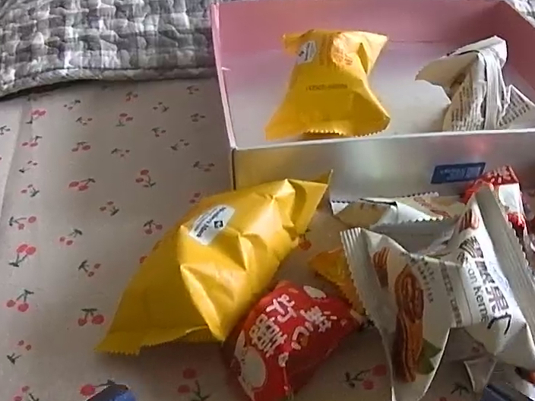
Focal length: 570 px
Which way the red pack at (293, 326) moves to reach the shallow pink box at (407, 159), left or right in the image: right.
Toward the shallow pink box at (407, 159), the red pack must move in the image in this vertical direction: up.
